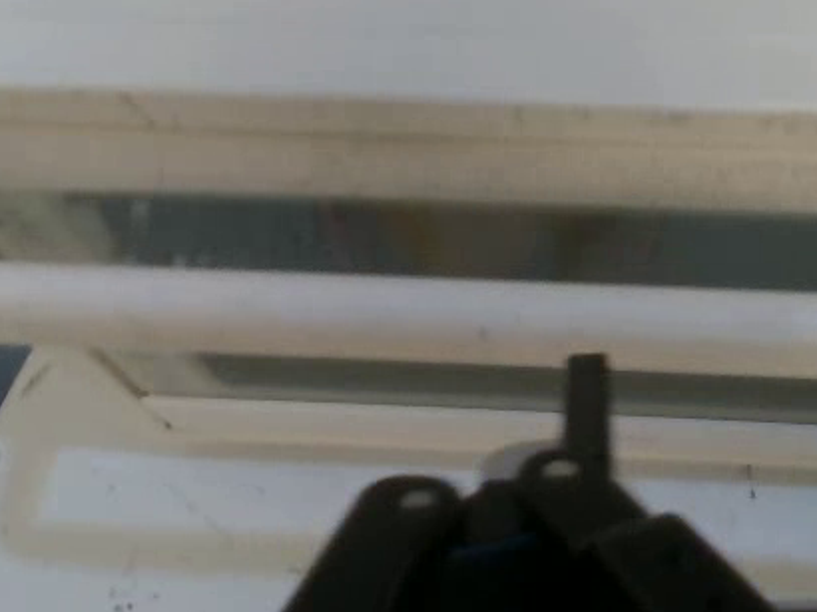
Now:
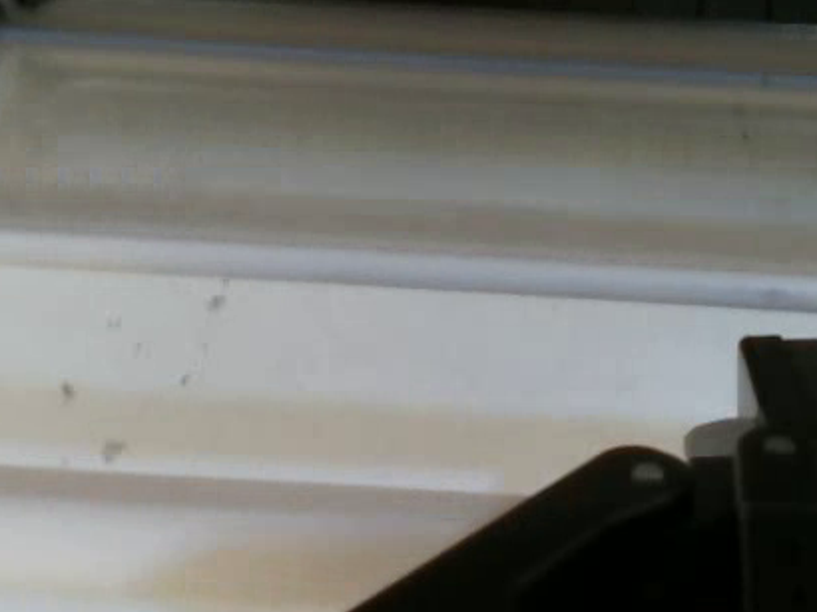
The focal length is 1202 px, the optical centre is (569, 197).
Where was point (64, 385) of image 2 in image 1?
out of view
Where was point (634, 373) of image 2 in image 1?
out of view
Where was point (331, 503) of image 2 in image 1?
out of view
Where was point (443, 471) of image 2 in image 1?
out of view
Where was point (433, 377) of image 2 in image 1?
out of view
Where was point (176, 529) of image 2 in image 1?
out of view
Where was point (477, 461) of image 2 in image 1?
out of view
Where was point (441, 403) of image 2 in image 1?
out of view
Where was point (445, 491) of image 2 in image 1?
out of view
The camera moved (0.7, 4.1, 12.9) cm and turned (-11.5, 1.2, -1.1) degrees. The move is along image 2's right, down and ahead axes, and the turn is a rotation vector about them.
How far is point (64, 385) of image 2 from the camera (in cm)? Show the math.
Same point in image 1: out of view, so can't triangulate
Depth ≈ 41.5 cm
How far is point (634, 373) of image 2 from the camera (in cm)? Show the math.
Same point in image 1: out of view, so can't triangulate
Depth ≈ 41.7 cm
